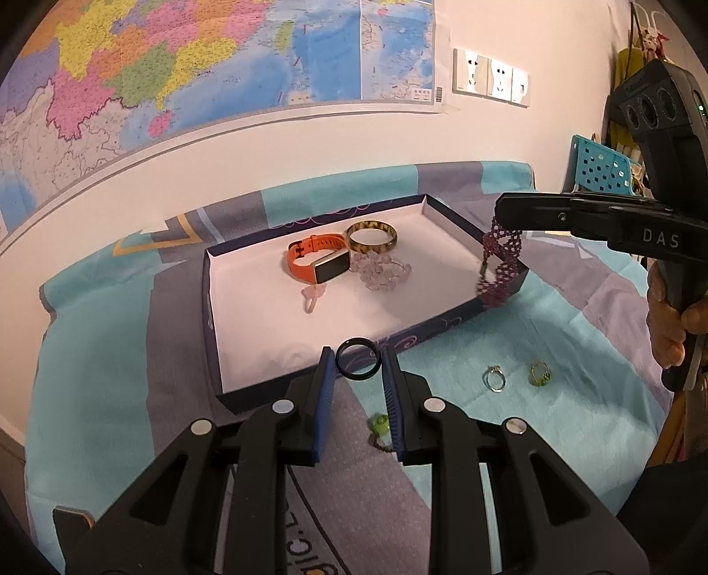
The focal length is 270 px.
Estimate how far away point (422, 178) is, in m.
0.432
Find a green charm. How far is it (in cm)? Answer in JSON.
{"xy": [381, 425], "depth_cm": 15.9}
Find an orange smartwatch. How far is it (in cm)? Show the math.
Pixel: (317, 262)
Endpoints: (289, 269), (348, 248)
Apparent size = sqrt((348 - 289)^2 + (269 - 248)^2) = 63 px
True size ≈ 6.3 cm
Depth = focal length * true size / apparent size = 270 * 6.3 / 63 = 27.0 cm
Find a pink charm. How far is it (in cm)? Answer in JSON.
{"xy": [312, 299], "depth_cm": 24.8}
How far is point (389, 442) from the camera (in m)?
0.156
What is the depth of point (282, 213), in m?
0.365
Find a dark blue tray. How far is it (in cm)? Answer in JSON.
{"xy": [211, 310], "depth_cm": 21.7}
